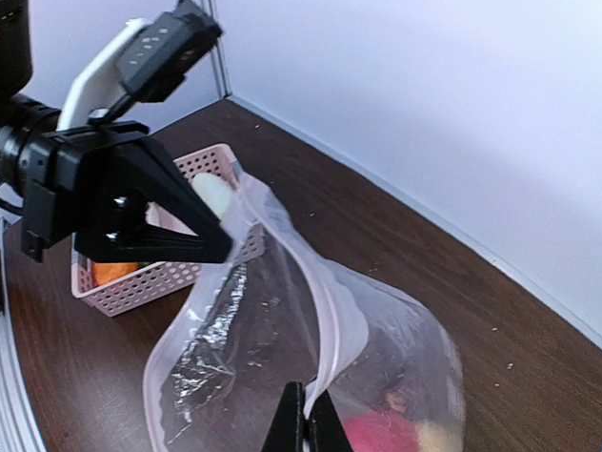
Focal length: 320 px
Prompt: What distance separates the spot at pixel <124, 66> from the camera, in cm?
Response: 12.6 cm.

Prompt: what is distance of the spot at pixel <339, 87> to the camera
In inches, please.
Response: 21.9 in.

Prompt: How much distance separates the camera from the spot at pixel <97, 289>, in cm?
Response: 36.3 cm.

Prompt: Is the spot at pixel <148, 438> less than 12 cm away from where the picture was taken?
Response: Nope.

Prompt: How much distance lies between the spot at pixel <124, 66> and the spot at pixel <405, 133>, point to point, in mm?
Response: 465 mm.

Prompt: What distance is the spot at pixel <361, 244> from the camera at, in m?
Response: 0.495 m.

